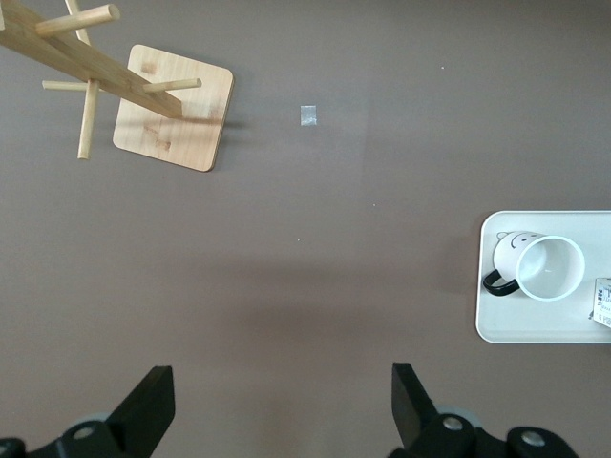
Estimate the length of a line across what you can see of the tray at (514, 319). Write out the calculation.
Physical size ≈ 21.9 cm
Edge pixels: (543, 212), (543, 343)
Size in the image = 343 − 212 = 131 px
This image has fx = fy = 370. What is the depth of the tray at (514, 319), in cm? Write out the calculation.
Depth = focal length × physical size ÷ size in the image = 370 × 21.9 ÷ 131 = 61.9 cm
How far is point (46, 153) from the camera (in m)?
0.59
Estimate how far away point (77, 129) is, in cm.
58.3
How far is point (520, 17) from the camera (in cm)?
54.5
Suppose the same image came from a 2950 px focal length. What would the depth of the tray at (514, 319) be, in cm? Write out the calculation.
Depth = focal length × physical size ÷ size in the image = 2950 × 21.9 ÷ 131 = 493.2 cm
